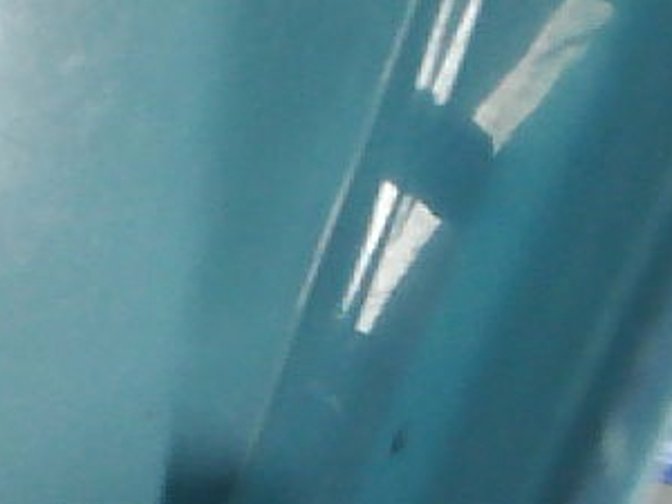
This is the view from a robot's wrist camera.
> What depth would a depth sensor at the camera report for point column 657, row 135? Roughly is fine.
It's roughly 4 in from the lens.
> I want the one farther from the camera, point column 68, row 92 or point column 639, row 180.
point column 68, row 92
> What's the depth of point column 290, row 424 in this frame? Roughly is fine.
Somewhere near 5 in.
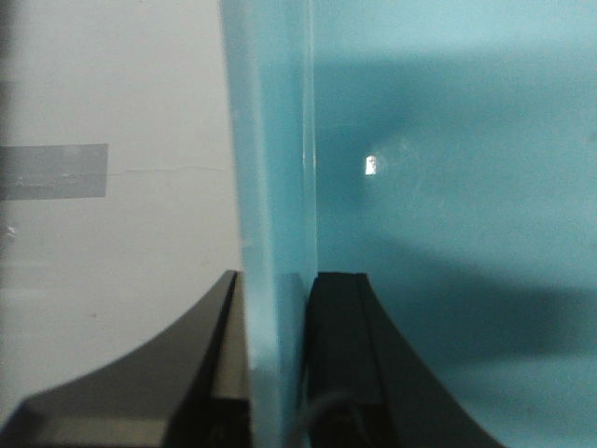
> What depth would a depth sensor at the camera report for point column 567, row 345? Roughly is fine.
It's roughly 6 in from the lens.
> I want the one farther from the camera, point column 381, row 326 or point column 355, row 180.
point column 355, row 180
> What's the depth of point column 256, row 271 in this frame? Roughly is fine.
Somewhere near 3 in.
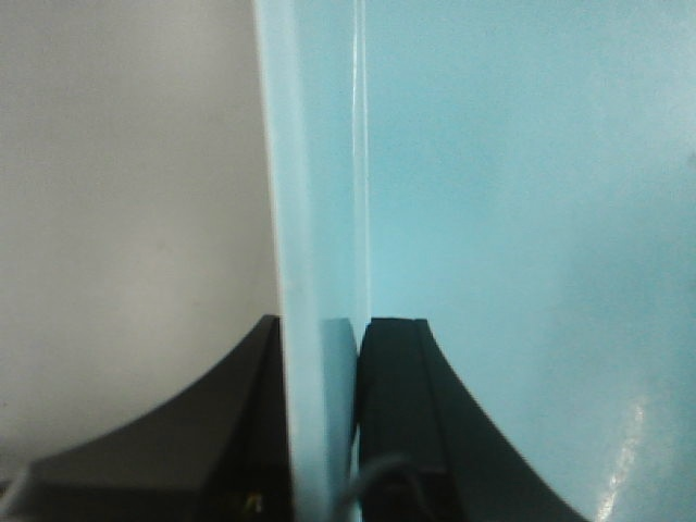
> What depth would a depth sensor at the camera report for point column 322, row 294? Roughly is fine.
It's roughly 4 in from the lens.
> I want the one farther from the camera, point column 270, row 414 or point column 674, row 62.
point column 674, row 62
> What's the depth of point column 303, row 67 in this frame? Roughly is fine.
Somewhere near 6 in.
